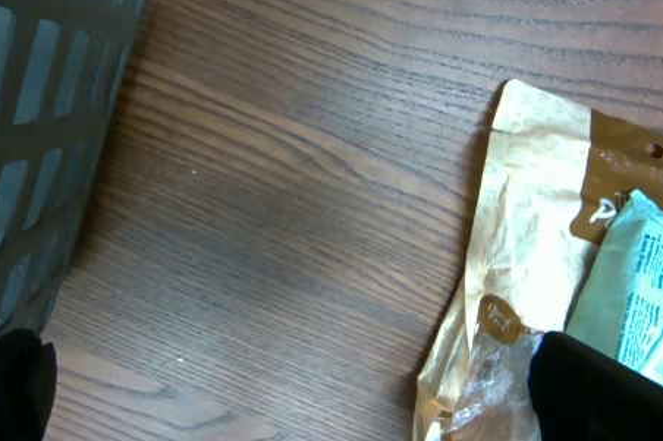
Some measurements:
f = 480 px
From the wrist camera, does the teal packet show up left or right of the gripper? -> right
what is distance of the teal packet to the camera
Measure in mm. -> 193 mm
